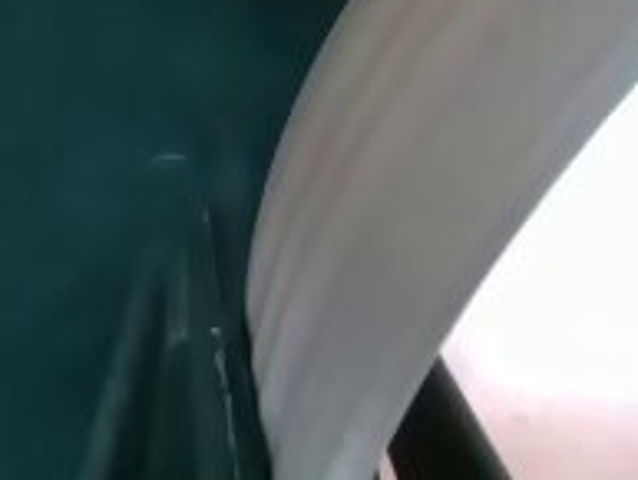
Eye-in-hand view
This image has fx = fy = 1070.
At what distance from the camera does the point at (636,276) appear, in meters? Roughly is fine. 0.15 m
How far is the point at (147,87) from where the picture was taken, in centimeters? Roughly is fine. 21 cm
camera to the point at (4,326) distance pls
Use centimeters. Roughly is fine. 21 cm
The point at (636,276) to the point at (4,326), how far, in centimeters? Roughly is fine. 12 cm
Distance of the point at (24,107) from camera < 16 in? Yes
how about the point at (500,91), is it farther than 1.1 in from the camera Yes
